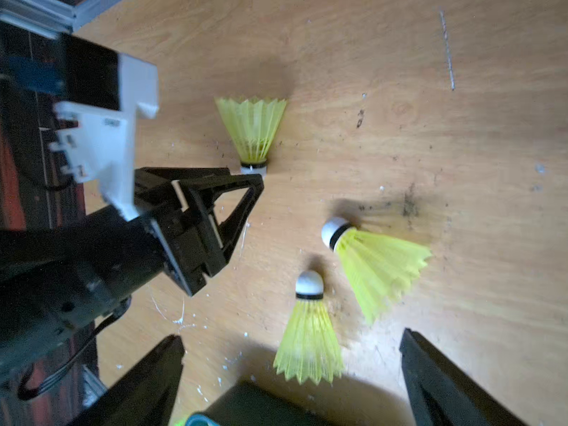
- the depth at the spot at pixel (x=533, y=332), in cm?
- 15.4 cm.
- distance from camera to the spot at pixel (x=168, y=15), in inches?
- 12.1 in.
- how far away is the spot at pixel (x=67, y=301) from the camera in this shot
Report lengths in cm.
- 13.3 cm.
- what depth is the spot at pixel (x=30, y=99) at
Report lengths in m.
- 0.490 m.
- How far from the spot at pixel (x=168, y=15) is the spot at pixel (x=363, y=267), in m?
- 0.369 m.
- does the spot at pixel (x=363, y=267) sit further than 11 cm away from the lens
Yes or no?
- Yes.
